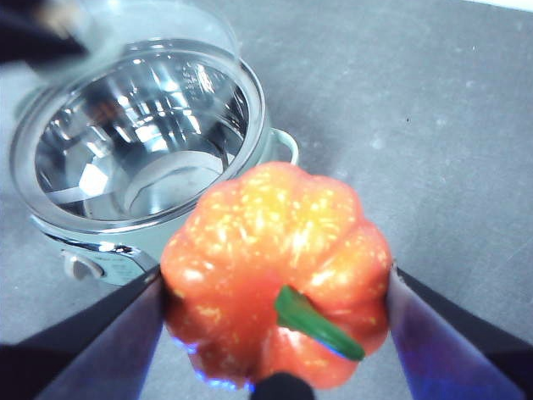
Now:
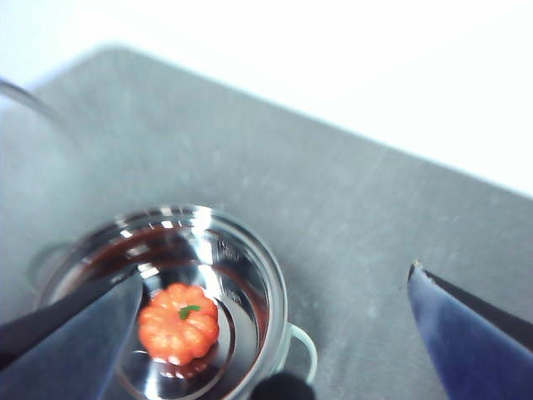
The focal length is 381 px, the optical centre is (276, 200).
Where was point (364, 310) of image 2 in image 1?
[368, 143]
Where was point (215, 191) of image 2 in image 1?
hidden
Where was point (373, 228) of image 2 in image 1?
[378, 69]
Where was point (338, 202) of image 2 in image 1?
[340, 50]
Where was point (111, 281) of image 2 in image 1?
on the gripper
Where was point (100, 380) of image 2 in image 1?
on the gripper
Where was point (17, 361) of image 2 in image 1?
on the gripper
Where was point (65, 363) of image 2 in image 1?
on the gripper
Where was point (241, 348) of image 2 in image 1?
hidden
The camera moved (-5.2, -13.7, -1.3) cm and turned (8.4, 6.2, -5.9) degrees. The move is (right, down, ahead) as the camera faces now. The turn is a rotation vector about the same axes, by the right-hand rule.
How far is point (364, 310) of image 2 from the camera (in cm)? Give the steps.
In image 1: (368, 143)
Lens distortion: small
Without the rotation = (368, 143) rotated by (-8.4, -6.2, 5.9) degrees = (327, 207)
Parallax in y = 207 - 310 = -103 px
Pixels from centre = 207 - 200 = 7 px
Depth = (focal length * move down - pixels from centre * move ahead) / parallax = (381 * (-13.7) - 7 * (-1.3)) / (-103) = (-5219.7 - (-9.1)) / (-103) = -5210.6 / (-103) = 50.6 cm
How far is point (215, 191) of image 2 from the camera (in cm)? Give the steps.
In image 1: hidden, so can't triangulate
Estimated depth: about 63.3 cm
